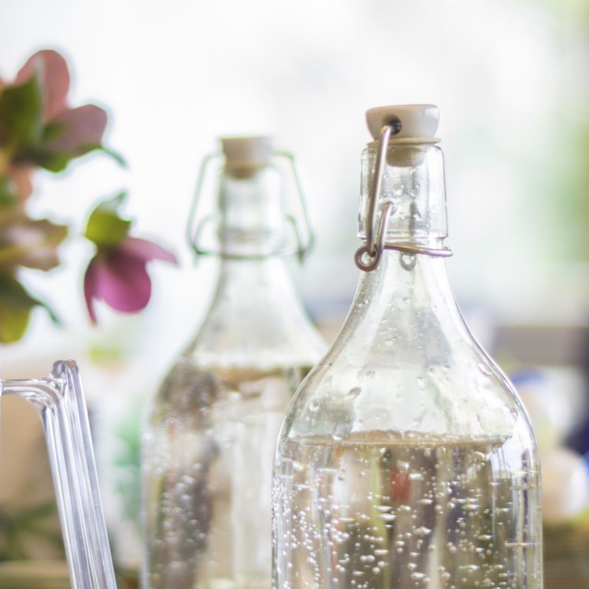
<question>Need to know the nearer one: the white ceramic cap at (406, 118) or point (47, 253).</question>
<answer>The white ceramic cap at (406, 118)</answer>
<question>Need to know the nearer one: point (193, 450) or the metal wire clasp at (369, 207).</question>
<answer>The metal wire clasp at (369, 207)</answer>
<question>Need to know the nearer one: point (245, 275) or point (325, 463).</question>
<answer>Point (325, 463)</answer>
